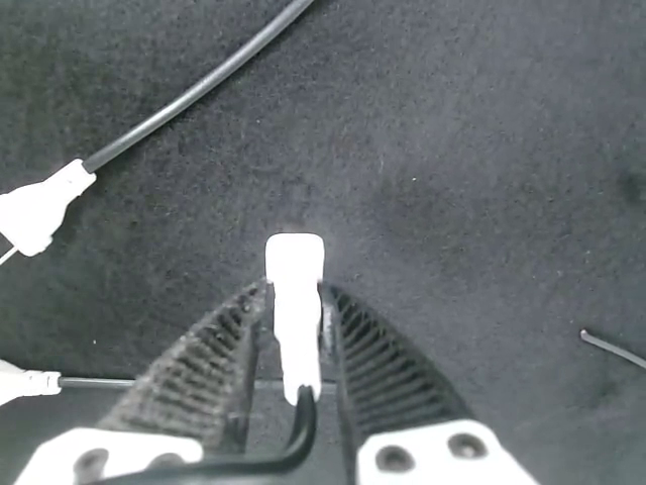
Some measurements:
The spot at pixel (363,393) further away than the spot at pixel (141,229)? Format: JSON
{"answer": false}
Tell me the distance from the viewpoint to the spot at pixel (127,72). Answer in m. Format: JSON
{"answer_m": 0.160}
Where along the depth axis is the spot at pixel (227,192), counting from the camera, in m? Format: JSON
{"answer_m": 0.174}
